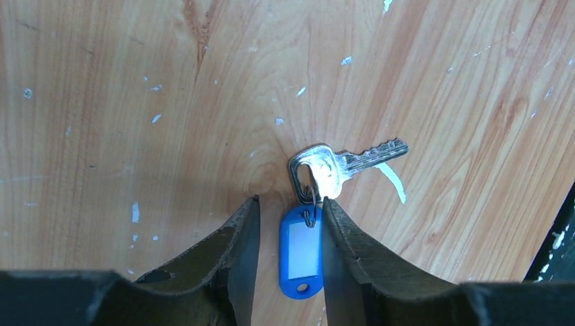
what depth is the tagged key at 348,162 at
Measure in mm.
The tagged key at 348,162 sits about 155 millimeters away.
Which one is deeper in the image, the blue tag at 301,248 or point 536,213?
It would be point 536,213.
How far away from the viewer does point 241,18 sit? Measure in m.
Estimated at 0.128 meters.
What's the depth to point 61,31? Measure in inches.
Close to 4.6 inches.
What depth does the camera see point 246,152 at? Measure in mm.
Approximately 145 millimeters.
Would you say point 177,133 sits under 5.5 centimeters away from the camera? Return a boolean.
False
